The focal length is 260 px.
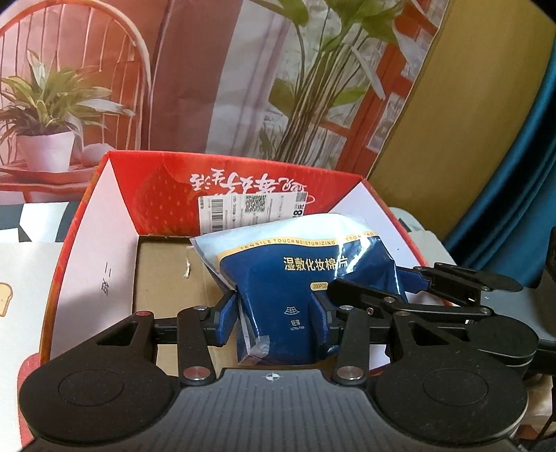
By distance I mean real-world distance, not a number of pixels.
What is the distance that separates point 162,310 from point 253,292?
13.8 centimetres

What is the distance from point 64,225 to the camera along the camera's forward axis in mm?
270

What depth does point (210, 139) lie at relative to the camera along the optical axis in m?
0.431

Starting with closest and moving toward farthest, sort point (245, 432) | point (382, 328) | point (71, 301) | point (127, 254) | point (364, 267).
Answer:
point (245, 432)
point (382, 328)
point (71, 301)
point (364, 267)
point (127, 254)

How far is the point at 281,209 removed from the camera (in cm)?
30.6

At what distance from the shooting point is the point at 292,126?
1.477 feet

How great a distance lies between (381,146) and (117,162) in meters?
0.515

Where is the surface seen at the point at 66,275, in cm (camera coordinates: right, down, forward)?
(-12.3, 2.4, 11.7)

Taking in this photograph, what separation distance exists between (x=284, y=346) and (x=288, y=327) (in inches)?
0.46

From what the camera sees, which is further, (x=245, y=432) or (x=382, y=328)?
(x=382, y=328)

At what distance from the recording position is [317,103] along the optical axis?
0.425 metres

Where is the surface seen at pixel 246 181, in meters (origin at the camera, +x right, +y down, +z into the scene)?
(-0.028, -0.055, 0.268)

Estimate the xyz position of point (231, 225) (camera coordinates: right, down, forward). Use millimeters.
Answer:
(-49, -9, 301)

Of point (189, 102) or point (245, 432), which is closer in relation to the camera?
point (245, 432)

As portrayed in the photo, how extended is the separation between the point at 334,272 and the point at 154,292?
0.183 meters

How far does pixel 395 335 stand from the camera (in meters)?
0.079

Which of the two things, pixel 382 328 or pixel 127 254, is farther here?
pixel 127 254

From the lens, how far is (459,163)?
481mm

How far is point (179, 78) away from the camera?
332 mm

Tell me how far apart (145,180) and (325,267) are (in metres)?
0.190

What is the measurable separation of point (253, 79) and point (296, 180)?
0.216 metres

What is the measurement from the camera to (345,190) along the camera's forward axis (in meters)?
0.313

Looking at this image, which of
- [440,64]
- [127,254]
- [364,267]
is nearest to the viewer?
[364,267]
